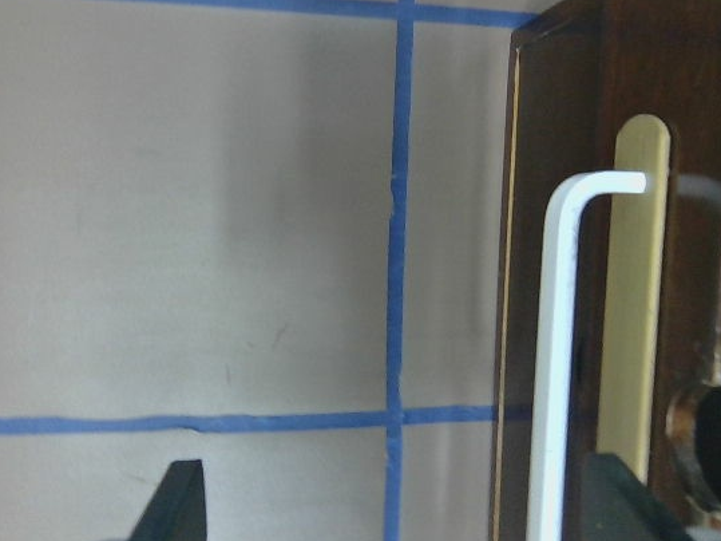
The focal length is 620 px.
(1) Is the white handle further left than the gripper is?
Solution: nope
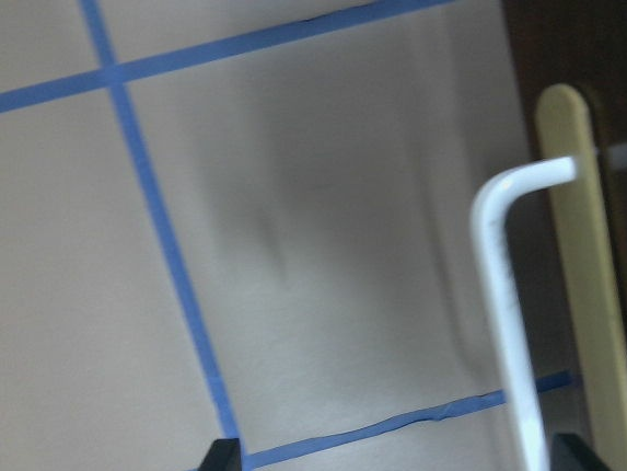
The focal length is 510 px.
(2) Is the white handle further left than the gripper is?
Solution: nope
